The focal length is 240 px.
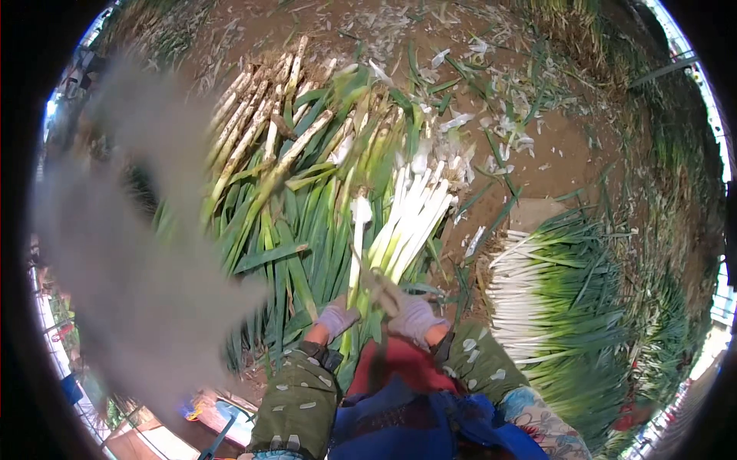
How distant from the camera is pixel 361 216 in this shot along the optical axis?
592 mm

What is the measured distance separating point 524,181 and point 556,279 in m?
0.602

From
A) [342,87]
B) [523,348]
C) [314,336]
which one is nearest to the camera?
[314,336]

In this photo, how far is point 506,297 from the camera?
3.554 ft

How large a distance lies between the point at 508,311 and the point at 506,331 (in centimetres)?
10.2

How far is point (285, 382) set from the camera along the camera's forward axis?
313 millimetres

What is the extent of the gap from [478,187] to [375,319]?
0.943m

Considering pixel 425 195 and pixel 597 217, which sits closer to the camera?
pixel 425 195

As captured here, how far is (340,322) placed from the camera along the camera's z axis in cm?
44.0

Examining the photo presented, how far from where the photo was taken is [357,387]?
41.8 centimetres

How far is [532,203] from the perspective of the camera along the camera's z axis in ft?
3.954

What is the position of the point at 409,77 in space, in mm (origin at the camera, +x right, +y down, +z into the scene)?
(133, -864, 1091)

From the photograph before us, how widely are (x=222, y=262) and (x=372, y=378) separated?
1.359 feet

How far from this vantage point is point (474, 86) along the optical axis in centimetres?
109.7

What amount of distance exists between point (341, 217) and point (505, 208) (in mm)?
986

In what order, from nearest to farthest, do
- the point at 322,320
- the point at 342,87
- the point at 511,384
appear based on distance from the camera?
1. the point at 511,384
2. the point at 322,320
3. the point at 342,87

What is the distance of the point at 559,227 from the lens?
1.180 m

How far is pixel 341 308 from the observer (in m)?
0.470

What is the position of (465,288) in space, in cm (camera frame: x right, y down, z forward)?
(43.9, 29.8, 120.7)

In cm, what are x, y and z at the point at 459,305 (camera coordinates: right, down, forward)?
(41.6, 39.8, 122.8)

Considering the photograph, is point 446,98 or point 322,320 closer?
point 322,320

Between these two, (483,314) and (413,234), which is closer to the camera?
(413,234)

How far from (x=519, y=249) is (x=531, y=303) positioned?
0.306 metres
